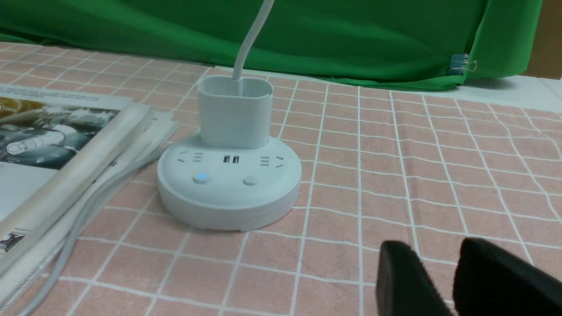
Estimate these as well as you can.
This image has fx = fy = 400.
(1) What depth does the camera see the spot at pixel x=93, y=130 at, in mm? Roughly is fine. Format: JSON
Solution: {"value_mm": 389}
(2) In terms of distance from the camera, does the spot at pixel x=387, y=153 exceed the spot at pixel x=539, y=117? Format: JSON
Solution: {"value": false}
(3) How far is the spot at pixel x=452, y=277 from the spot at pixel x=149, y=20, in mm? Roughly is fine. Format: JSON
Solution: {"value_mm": 569}
